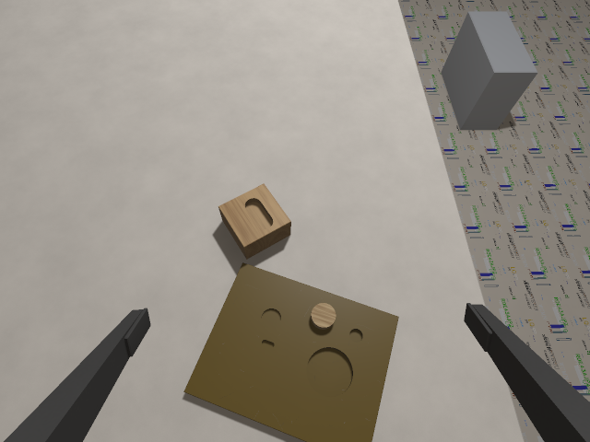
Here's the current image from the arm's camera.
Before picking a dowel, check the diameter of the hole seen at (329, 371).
2 inches
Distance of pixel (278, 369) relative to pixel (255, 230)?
6 inches
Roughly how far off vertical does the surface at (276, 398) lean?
90 deg
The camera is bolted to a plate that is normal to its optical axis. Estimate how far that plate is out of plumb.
61 deg
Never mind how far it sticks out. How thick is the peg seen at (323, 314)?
1 inch
